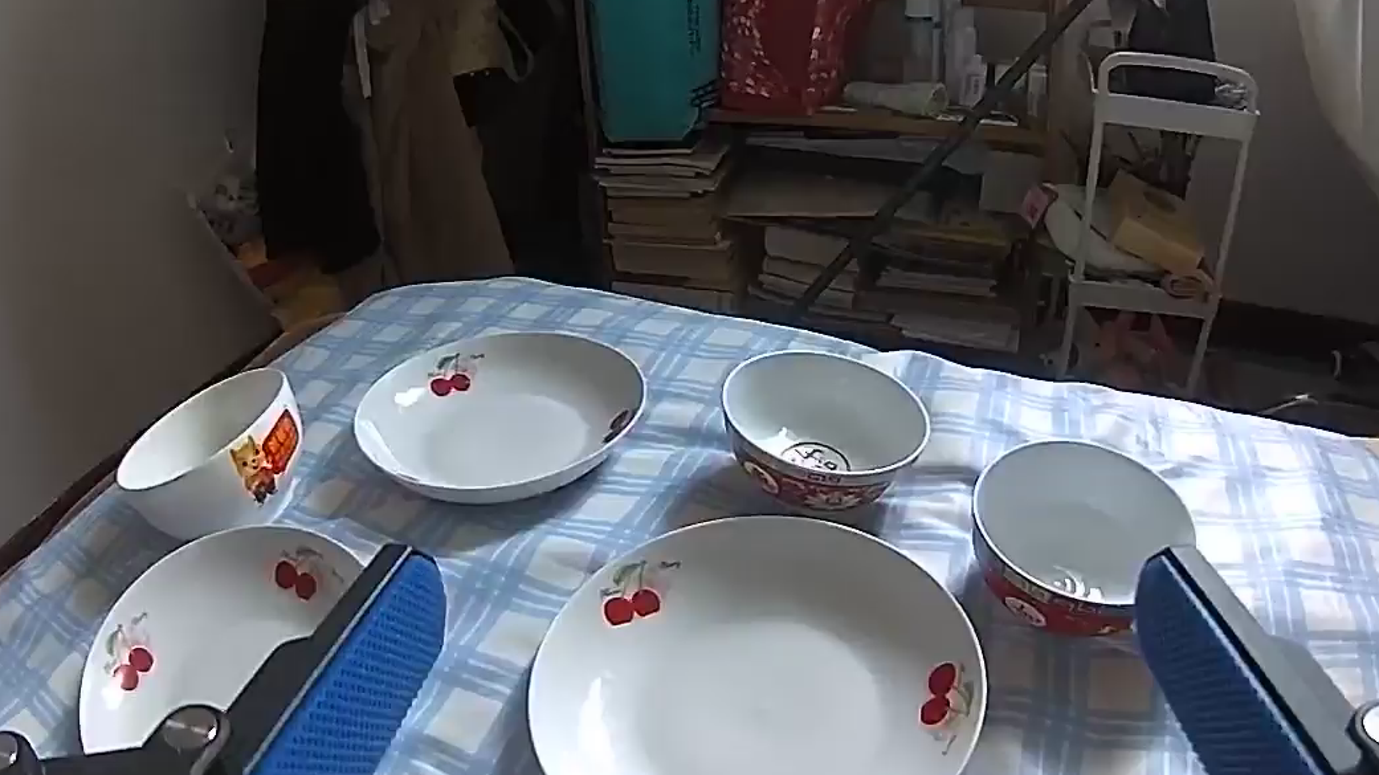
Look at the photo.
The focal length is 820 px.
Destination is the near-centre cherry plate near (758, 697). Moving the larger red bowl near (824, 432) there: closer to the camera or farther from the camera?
closer
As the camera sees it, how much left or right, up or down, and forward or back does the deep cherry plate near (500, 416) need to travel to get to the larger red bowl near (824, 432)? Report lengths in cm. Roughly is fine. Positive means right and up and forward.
(+21, +0, -3)
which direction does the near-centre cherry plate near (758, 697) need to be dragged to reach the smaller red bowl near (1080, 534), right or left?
right
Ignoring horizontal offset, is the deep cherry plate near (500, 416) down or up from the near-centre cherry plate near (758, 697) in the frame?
up
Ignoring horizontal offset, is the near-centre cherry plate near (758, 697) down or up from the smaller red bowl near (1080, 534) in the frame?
down
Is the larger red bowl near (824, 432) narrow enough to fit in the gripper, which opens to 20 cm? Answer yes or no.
Yes
